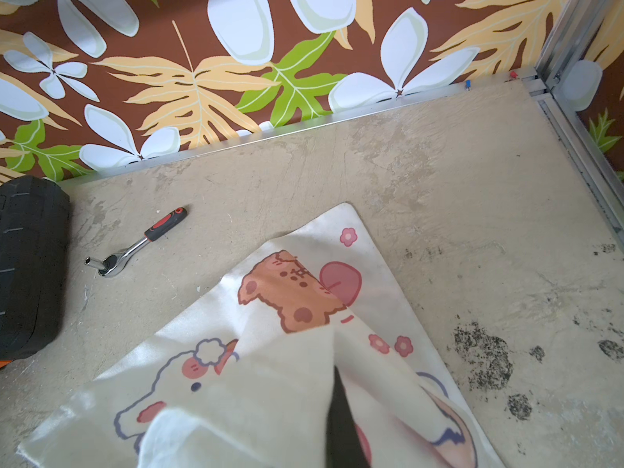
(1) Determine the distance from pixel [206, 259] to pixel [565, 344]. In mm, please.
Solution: 415
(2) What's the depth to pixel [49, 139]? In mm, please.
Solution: 487
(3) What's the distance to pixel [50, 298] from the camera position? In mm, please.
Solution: 387
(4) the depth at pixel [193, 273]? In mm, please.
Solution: 373
